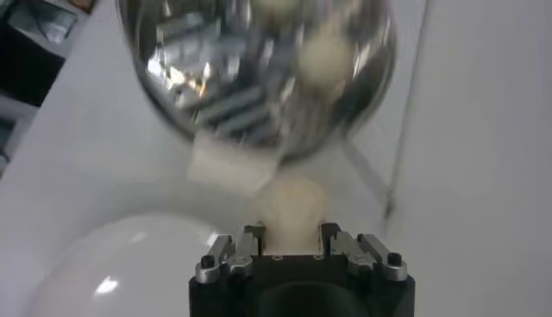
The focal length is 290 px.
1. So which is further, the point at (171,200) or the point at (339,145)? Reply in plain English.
Looks like the point at (339,145).
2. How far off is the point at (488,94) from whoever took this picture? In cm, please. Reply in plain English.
65.8 centimeters, roughly.
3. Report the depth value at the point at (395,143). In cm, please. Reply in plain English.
56.7 centimeters.
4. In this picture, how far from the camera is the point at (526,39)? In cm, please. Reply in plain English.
That's 72.6 centimeters.
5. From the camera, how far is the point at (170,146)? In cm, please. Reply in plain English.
I'd say 45.1 centimeters.
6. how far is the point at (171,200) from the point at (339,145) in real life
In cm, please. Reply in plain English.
31.0 centimeters
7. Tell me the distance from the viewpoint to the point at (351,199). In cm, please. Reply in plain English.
I'd say 52.2 centimeters.
